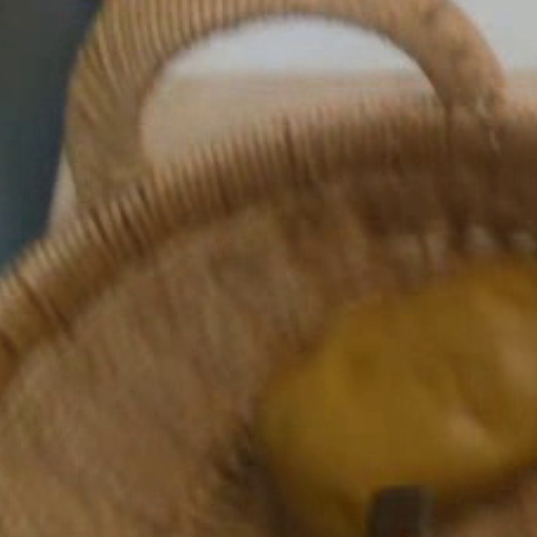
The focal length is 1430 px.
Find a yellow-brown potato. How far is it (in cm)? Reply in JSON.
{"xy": [445, 384], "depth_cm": 35.0}
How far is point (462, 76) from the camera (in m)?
0.350
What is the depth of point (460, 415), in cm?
34.9
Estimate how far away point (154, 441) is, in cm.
39.9
